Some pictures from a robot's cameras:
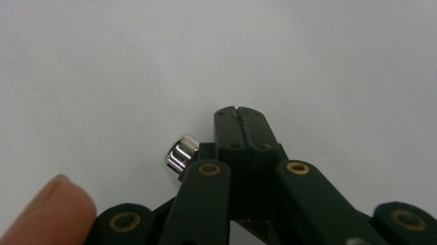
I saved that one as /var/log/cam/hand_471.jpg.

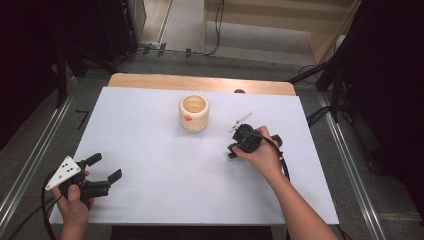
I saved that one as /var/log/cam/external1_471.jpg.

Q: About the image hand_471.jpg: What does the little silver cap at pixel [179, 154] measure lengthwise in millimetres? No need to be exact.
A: 18
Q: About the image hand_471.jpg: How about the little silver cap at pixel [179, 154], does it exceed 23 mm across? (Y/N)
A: N.
